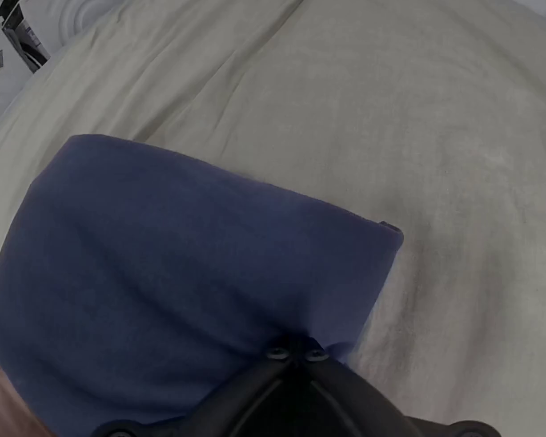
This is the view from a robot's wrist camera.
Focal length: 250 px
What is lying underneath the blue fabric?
A pale, wrinkled cloth or sheet.

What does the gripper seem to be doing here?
It seems to be gripping or folding a piece of dark blue cloth.

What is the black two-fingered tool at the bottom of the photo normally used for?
It is normally used for grasping and moving objects.

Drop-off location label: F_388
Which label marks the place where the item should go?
The item should go to the location labelled F_388.

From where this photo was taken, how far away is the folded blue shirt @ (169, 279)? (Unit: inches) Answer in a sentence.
I'd estimate 4.3 in.

